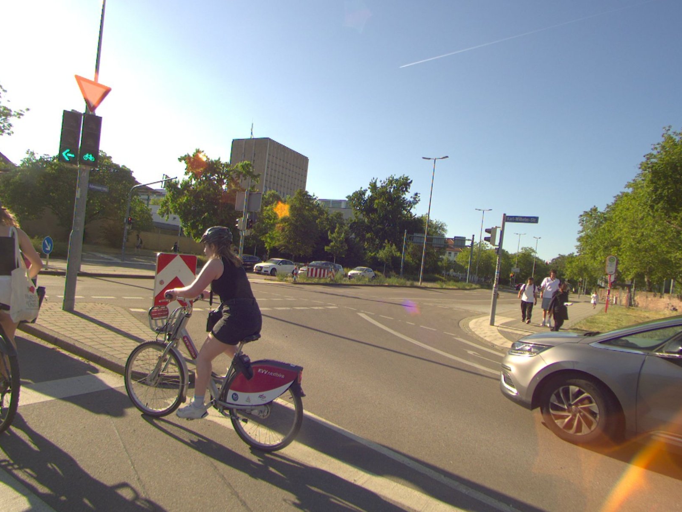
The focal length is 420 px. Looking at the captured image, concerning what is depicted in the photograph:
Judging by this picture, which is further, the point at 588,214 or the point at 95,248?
the point at 588,214

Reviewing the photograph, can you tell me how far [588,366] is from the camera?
453 cm

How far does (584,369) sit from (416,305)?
12.9m

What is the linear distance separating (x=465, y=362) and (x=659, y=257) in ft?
164

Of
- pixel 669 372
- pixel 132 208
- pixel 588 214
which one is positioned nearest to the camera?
pixel 669 372

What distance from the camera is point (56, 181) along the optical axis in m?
31.4

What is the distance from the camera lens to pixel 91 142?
21.9 feet

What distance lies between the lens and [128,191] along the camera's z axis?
32.6 metres

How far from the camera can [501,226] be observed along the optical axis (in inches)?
544

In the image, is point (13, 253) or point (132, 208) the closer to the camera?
point (13, 253)

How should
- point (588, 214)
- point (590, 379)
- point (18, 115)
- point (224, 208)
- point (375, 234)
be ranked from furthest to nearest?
point (375, 234)
point (588, 214)
point (18, 115)
point (224, 208)
point (590, 379)

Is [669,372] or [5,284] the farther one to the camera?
[669,372]

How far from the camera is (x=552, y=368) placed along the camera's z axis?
4.81 metres

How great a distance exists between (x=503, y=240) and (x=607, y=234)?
50809 mm

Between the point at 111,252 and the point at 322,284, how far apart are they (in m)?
21.0

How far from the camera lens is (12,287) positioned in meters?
3.02

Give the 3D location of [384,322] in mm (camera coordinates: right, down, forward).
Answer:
(1199, 1803, 11787)

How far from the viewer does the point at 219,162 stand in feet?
150

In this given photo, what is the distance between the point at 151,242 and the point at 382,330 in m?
48.6

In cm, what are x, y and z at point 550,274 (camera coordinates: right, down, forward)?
(740, 64, 1509)

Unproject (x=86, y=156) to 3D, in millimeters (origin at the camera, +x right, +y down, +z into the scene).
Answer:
(-4087, -1527, 6657)

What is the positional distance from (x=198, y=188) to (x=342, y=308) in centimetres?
3476

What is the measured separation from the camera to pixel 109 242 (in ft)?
138
